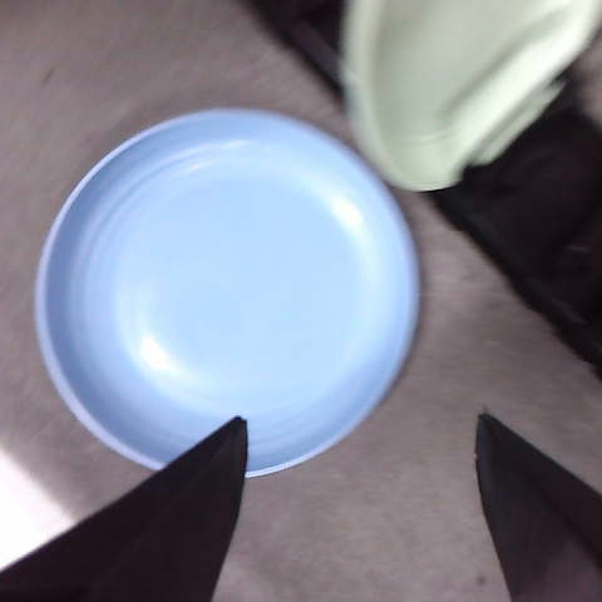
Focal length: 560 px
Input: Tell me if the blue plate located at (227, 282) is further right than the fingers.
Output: No
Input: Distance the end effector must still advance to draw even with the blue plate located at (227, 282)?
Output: 20.5 centimeters
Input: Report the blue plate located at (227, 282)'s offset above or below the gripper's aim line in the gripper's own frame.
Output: 3.8 centimeters down
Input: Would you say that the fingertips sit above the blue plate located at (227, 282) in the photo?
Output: No
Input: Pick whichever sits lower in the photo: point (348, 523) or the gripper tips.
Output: Point (348, 523)
